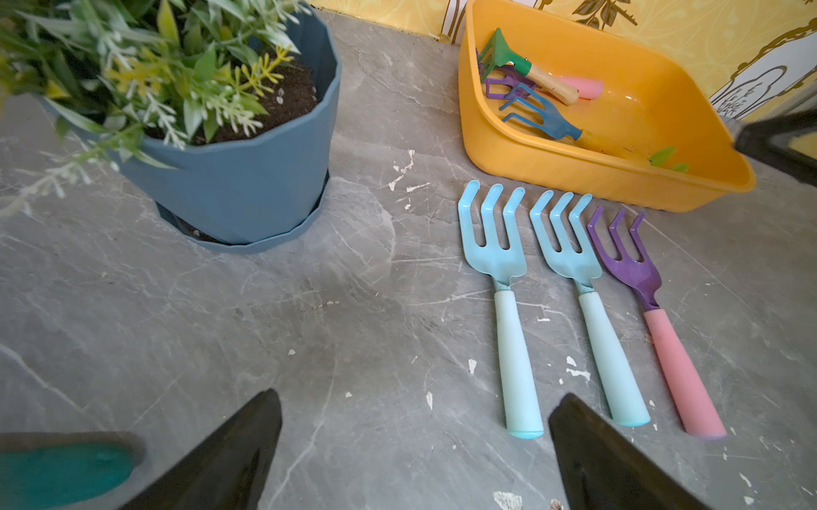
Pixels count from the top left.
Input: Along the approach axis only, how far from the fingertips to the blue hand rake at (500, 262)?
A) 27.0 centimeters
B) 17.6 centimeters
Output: B
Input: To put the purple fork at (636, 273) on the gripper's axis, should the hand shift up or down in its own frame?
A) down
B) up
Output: A
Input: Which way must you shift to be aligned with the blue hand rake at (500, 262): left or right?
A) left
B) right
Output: B
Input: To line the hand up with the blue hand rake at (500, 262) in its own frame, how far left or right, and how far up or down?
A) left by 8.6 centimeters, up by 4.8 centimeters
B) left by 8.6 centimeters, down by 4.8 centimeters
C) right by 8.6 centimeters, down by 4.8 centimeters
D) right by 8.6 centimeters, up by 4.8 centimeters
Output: C
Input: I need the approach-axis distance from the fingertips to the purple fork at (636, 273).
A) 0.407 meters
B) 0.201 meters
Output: B
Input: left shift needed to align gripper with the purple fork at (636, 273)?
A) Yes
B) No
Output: B
